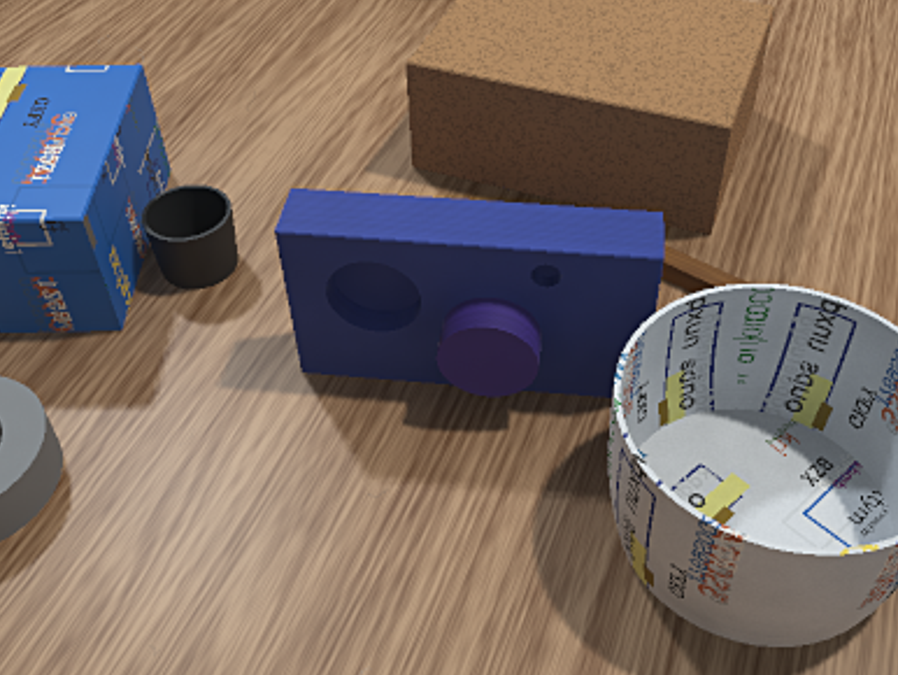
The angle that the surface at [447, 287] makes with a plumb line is 0 deg.
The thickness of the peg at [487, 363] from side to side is 3 cm.
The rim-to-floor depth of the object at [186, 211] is 2 cm.
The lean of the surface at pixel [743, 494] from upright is 90 deg.
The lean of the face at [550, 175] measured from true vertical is 0 deg.
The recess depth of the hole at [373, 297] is 1 cm.
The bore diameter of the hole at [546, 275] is 1 cm.
